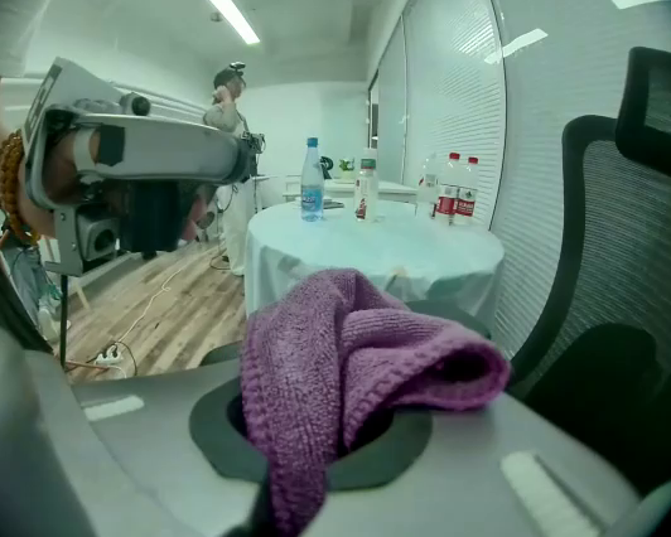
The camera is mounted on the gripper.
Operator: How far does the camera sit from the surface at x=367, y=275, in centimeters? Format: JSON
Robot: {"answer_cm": 29.2}
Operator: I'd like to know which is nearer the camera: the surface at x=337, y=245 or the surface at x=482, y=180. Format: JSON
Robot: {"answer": "surface at x=337, y=245"}
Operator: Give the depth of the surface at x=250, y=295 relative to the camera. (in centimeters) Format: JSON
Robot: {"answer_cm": 45.6}
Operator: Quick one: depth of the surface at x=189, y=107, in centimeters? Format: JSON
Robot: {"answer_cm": 189.8}
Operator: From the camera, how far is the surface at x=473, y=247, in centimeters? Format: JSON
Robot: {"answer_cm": 40.6}
